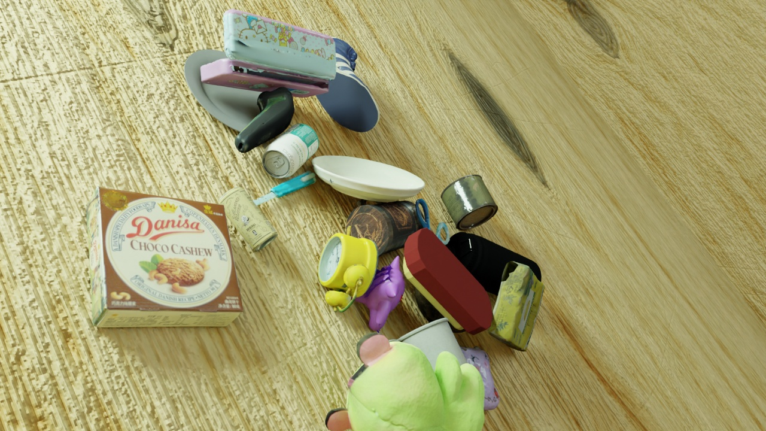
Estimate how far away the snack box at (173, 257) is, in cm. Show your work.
Edges: (89, 258), (233, 258)
Actual size ≈ 15.5 cm
Apparent size = 233 − 89 = 144 px
Focal length ≈ 550 px
Distance = focal length × actual size ÷ apparent size = 550 × 15.5 ÷ 144 = 59.2 cm
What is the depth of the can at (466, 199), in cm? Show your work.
Edges: (456, 180), (480, 225)
Actual size ≈ 10.0 cm
Apparent size = √((480 − 456)² + (225 − 180)²) = 51 px
Distance = focal length × actual size ÷ apparent size = 550 × 10.0 ÷ 51 = 107.8 cm
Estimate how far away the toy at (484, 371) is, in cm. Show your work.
Edges: (472, 347), (496, 408)
Actual size ≈ 9.7 cm
Apparent size = √((496 − 472)² + (408 − 347)²) = 66 px
Distance = focal length × actual size ÷ apparent size = 550 × 9.7 ÷ 66 = 80.8 cm
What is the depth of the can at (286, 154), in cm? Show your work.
Edges: (267, 173), (313, 129)
Actual size ≈ 9.6 cm
Apparent size = √((313 − 267)² + (173 − 129)²) = 64 px
Distance = focal length × actual size ÷ apparent size = 550 × 9.6 ÷ 64 = 82.5 cm
